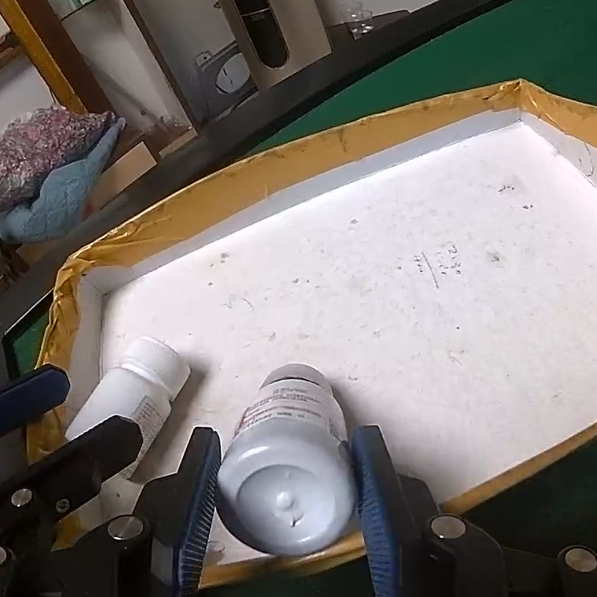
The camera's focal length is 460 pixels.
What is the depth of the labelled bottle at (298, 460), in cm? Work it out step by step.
True size: about 2.9 cm
Edges: (223, 460), (350, 460)
Size in the image = 350 - 223 = 127 px
Distance from the camera = focal length * true size / size in the image = 460 * 2.9 / 127 = 10.5 cm
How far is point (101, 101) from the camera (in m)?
1.542
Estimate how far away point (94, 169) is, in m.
1.324
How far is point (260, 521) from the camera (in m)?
0.101
